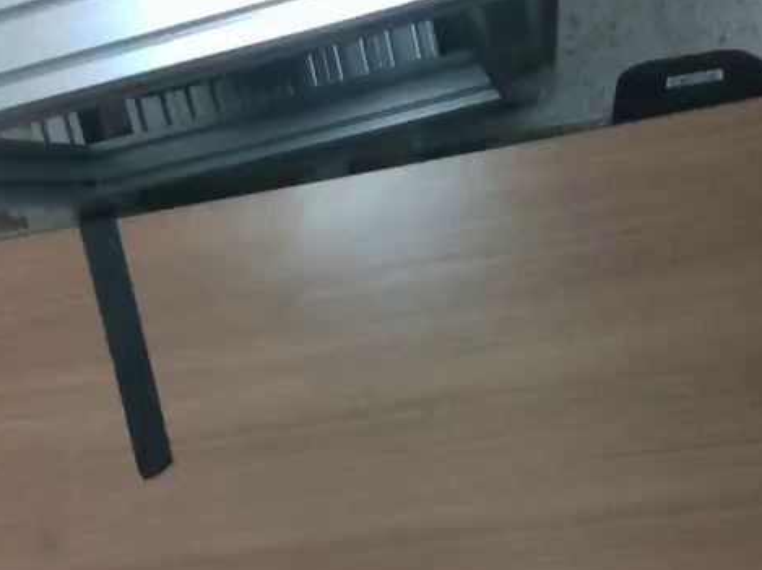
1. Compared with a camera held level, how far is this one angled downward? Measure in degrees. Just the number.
78
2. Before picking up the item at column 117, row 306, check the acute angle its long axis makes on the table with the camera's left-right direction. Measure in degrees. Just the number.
79
